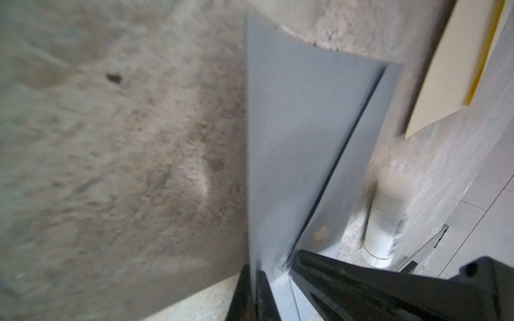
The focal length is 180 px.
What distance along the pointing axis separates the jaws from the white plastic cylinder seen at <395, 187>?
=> That'd be 5.4 centimetres.
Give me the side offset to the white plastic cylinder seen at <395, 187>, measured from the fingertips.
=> Something like 11.4 centimetres right.
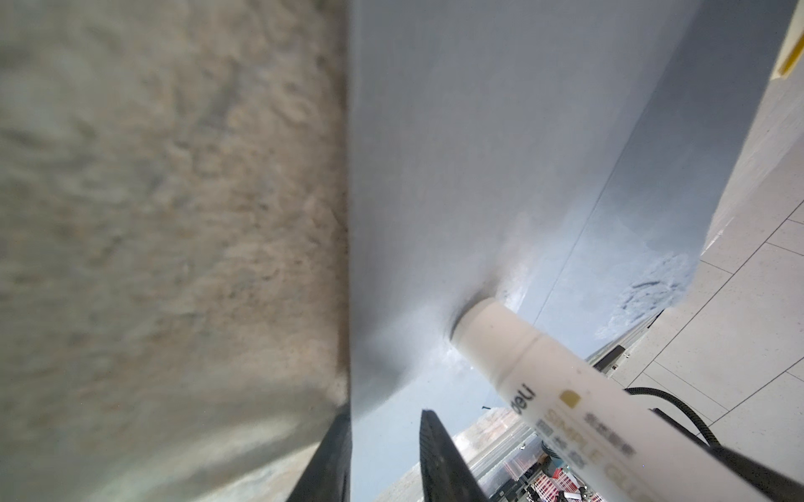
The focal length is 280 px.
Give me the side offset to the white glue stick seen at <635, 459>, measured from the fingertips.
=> Something like 5.8 centimetres right.
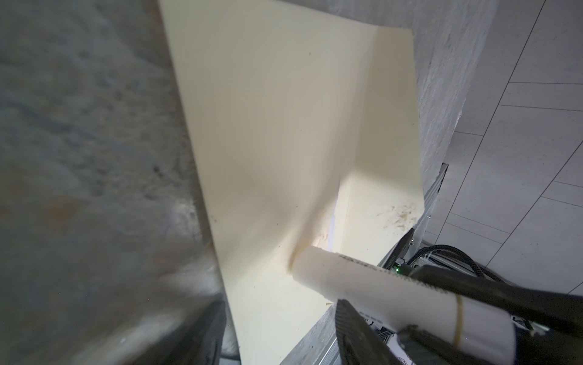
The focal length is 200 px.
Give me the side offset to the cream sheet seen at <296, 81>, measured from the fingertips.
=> Something like 0.7 centimetres right.
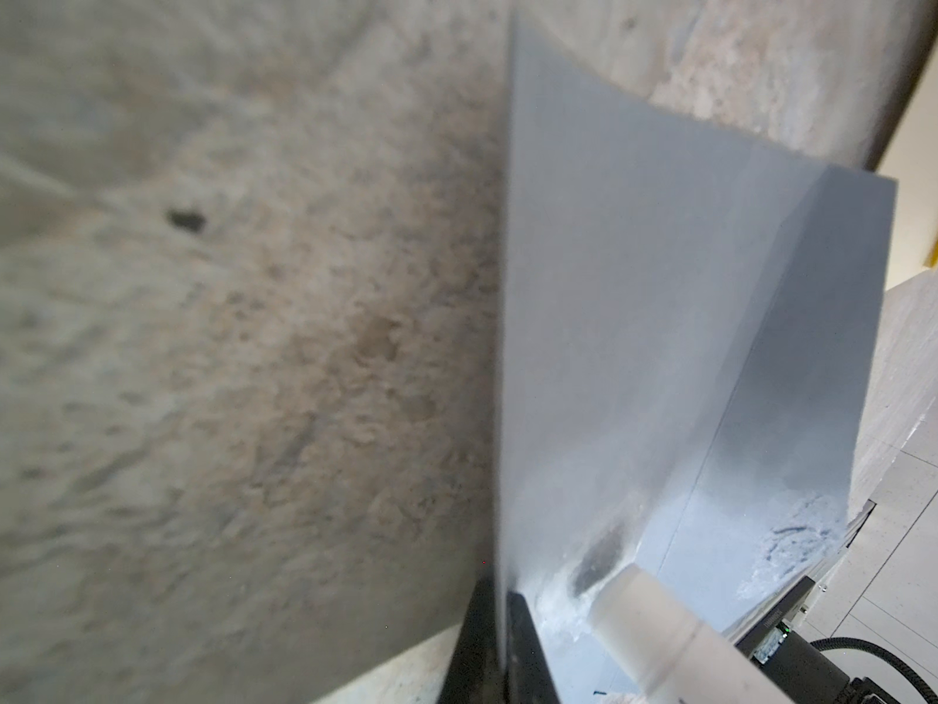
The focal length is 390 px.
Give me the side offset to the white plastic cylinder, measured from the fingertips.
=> Something like 4.8 centimetres right.
